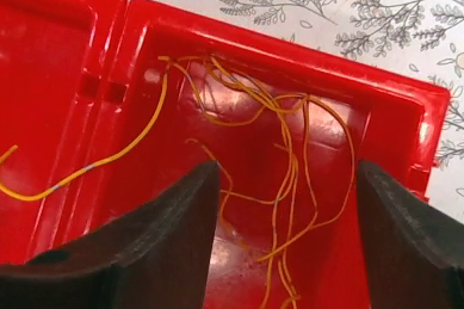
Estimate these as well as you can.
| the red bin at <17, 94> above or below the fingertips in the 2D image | above |
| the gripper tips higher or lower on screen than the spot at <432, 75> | lower |
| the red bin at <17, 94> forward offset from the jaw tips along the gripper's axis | 76mm |
